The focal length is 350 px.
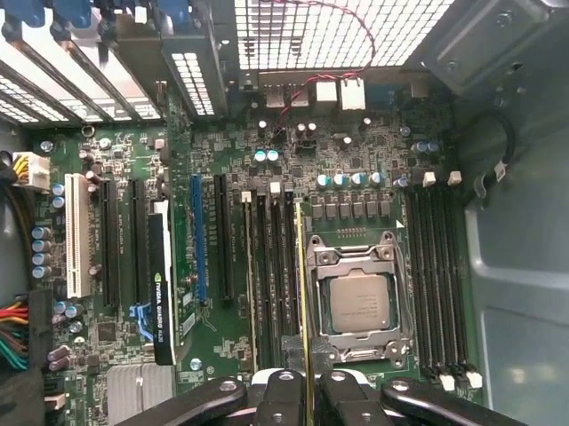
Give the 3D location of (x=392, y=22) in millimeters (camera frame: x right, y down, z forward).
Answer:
(60, -108, 192)

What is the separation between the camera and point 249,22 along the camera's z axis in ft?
0.600

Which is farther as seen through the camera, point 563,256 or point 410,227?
point 410,227

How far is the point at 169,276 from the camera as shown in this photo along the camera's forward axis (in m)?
0.188

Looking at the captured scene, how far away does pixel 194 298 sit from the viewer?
228 mm

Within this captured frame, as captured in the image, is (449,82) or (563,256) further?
(449,82)

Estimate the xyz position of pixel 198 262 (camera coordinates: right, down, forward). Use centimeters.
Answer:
(-5.9, 3.1, 24.7)

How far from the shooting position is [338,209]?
0.267 meters

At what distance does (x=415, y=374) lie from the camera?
26.2 centimetres

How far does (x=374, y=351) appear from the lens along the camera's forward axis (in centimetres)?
25.7

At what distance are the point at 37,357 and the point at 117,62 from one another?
0.192 metres

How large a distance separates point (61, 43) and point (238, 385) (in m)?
0.168

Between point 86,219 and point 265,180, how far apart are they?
0.430 ft

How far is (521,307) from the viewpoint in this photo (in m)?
0.223

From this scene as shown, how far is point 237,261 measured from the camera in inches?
10.20

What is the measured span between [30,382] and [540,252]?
1.035 ft

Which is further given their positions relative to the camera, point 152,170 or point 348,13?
point 152,170
